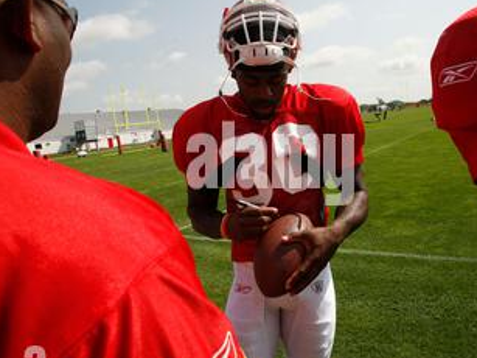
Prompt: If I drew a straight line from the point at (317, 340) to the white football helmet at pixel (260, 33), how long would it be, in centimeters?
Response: 84.6 cm.

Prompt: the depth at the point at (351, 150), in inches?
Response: 76.2 in.

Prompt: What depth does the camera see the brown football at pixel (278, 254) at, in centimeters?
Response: 165.4 cm.

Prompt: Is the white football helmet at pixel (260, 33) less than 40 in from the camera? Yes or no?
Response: No.

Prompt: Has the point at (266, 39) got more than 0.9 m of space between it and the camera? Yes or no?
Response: Yes.

